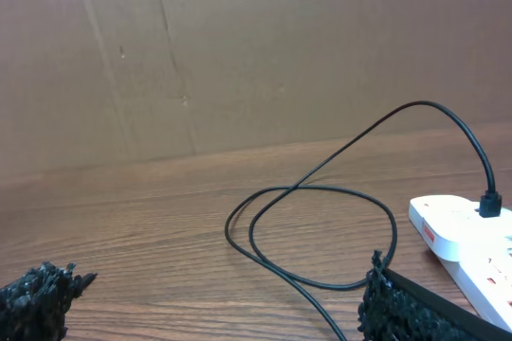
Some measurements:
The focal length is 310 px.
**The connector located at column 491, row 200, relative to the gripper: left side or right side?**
right

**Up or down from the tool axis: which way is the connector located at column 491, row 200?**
down

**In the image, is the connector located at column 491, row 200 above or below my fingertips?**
above

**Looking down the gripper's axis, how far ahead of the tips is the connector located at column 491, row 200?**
around 16cm

